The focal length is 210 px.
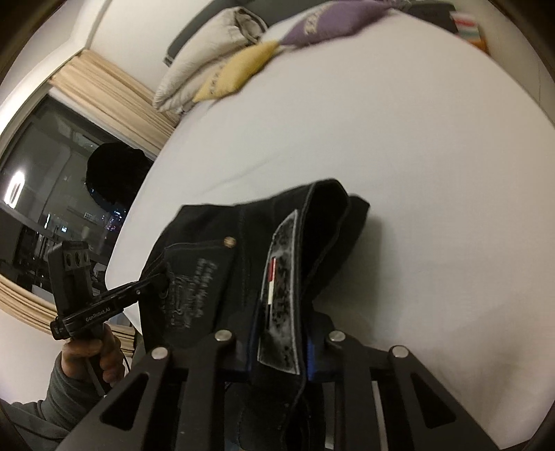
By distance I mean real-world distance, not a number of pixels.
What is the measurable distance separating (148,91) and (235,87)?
7.335 ft

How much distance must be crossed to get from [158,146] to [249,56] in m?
1.966

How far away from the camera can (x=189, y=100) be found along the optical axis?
4.362ft

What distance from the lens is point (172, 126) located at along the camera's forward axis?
87.58 inches

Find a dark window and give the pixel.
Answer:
[52, 194]

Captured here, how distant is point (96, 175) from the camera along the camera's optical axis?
1403 millimetres

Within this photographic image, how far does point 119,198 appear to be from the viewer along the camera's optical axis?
164.7 centimetres

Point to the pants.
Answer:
(215, 264)

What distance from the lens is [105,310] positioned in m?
0.160

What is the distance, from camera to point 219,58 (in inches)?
40.30

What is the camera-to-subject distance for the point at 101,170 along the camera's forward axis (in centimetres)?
142.5

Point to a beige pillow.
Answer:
[204,59]

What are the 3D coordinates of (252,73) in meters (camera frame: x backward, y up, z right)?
(-0.718, 0.707, -0.102)

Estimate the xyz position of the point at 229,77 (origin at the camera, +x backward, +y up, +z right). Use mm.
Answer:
(-721, 692, -203)

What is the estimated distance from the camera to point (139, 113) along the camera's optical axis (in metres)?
1.869
